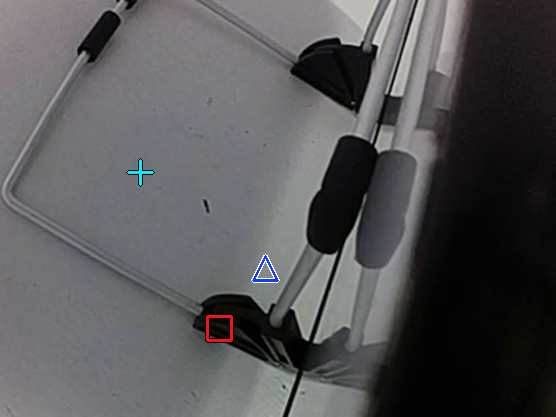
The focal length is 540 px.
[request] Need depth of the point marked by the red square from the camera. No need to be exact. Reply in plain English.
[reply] Somewhere near 22 cm.
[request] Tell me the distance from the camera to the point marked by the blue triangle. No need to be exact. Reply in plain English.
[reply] Roughly 25 cm.
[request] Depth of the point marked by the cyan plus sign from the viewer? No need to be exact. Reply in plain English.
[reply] Close to 24 cm.
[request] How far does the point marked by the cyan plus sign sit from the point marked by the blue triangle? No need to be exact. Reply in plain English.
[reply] ~7 cm
